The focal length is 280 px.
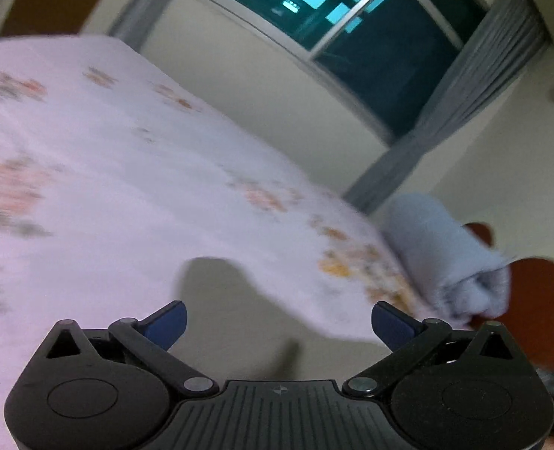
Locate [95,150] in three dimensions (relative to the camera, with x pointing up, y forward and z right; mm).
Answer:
(95, 287, -224)

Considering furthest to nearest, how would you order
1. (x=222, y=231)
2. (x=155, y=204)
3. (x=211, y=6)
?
(x=211, y=6) → (x=222, y=231) → (x=155, y=204)

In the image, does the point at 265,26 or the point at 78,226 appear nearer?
the point at 78,226

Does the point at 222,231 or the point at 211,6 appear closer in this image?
the point at 222,231

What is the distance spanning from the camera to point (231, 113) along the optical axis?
138.4cm

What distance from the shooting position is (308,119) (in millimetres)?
1463

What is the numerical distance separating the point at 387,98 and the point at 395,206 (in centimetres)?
77.7

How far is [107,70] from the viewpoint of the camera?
0.503m

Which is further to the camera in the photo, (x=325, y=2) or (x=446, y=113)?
(x=446, y=113)

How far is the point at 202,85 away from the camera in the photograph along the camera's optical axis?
1287 millimetres

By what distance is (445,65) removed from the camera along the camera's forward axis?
1.371 meters

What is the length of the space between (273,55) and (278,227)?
1184 mm

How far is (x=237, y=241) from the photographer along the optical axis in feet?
1.190

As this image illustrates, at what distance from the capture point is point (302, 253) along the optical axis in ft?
1.534

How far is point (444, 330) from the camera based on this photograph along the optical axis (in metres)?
0.081

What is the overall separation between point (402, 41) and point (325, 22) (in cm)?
49.1

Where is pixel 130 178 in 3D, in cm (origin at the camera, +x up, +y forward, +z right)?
(5.6, 29.9, -17.3)

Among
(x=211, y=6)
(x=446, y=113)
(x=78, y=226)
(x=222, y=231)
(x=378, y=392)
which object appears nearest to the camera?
(x=378, y=392)

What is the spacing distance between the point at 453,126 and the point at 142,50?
72.92 inches

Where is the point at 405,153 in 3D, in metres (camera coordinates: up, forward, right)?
(0.433, 1.506, 0.752)

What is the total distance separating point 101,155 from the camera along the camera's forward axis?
0.289m

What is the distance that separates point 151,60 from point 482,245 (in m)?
1.676

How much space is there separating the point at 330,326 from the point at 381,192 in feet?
4.696
